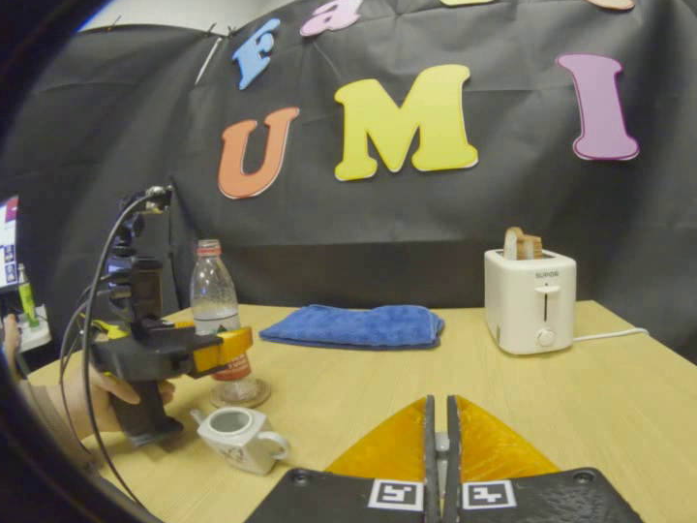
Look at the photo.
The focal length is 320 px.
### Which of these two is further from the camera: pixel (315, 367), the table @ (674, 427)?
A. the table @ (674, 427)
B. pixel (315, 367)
B.

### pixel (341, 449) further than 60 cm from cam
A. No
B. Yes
A.

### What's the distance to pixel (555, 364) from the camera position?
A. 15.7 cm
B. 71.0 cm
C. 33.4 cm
C.

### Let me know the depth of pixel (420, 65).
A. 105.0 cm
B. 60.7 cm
B.

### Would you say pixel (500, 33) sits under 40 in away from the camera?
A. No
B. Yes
B.

